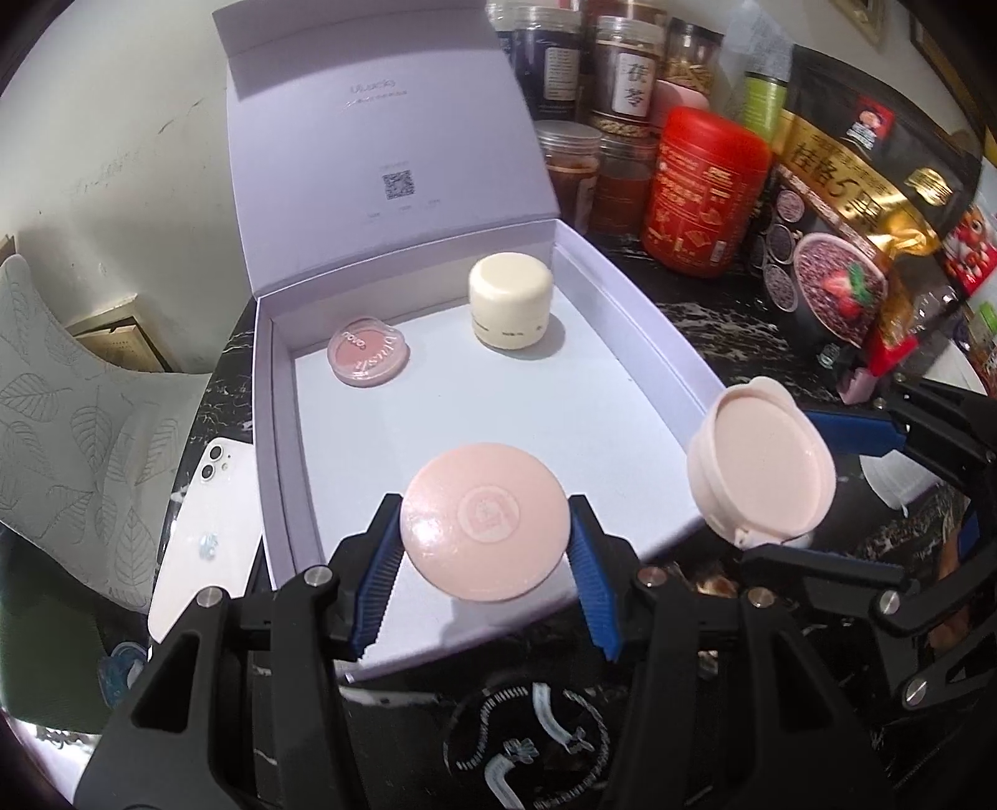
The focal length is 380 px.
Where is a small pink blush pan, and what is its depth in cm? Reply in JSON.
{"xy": [368, 349], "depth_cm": 24.3}
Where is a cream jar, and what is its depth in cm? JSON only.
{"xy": [510, 301], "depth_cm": 22.0}
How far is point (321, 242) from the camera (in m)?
0.22
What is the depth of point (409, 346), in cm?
25.8
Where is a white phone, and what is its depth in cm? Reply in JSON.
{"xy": [208, 523], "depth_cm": 17.5}
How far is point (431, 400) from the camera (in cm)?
23.3
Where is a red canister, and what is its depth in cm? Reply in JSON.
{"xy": [704, 186], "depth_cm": 24.3}
